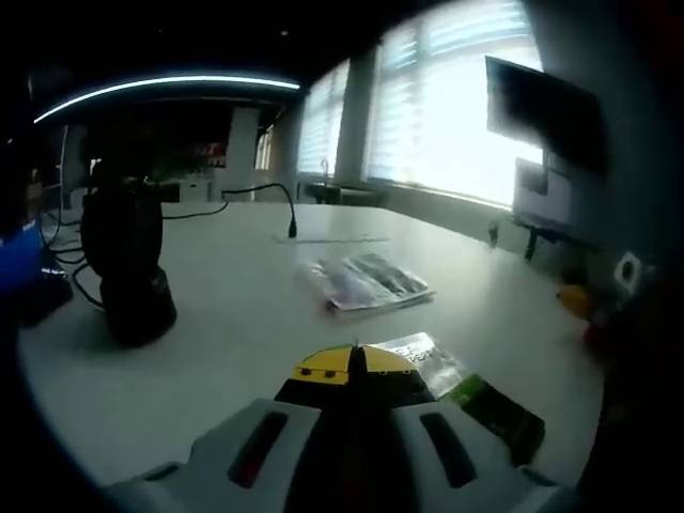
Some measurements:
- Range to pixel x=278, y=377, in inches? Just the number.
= 6
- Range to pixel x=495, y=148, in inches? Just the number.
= 43
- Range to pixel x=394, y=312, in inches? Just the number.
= 11
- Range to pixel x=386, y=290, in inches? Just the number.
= 13
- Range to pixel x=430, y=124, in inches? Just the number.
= 59
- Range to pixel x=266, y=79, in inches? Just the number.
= 117
